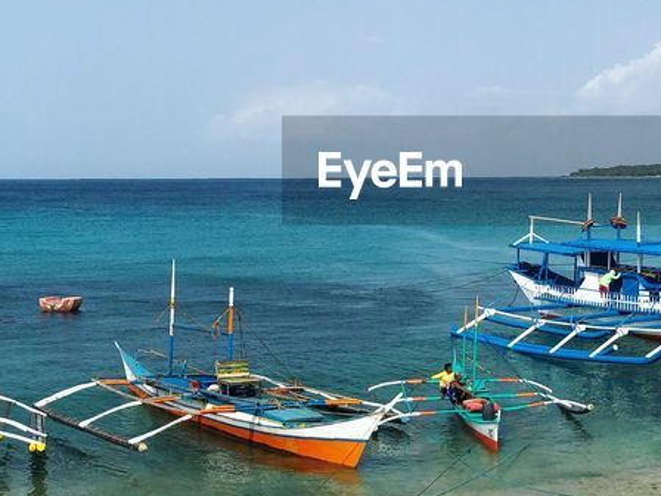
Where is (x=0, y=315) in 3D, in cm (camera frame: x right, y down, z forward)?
(-1348, 272, 4922)

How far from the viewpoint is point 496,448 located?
23.9 metres

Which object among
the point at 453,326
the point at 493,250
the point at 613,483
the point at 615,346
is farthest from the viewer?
the point at 493,250

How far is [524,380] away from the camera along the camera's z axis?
30218 millimetres

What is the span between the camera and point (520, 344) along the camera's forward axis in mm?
37133

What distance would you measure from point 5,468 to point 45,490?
6.46 ft

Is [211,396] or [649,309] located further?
[649,309]

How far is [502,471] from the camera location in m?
22.5

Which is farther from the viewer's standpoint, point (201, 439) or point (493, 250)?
point (493, 250)

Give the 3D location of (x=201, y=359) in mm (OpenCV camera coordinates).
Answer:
(-4135, 3721, 37942)

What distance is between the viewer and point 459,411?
83.3 feet

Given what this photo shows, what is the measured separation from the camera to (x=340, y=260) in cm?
7271

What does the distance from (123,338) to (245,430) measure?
18518mm

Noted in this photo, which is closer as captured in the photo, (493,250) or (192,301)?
(192,301)

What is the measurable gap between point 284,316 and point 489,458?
24573mm

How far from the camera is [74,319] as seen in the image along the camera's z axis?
47.3 meters

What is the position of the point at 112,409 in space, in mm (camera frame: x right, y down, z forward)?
(-4938, 3778, 27144)

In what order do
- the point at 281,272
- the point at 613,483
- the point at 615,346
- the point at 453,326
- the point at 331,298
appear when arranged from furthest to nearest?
the point at 281,272 → the point at 331,298 → the point at 453,326 → the point at 615,346 → the point at 613,483

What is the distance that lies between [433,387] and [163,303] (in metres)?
23.6

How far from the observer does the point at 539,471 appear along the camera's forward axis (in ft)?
73.6

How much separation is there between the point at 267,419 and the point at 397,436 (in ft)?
10.4

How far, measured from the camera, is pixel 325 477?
22864mm

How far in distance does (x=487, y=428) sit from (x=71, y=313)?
28.5 metres
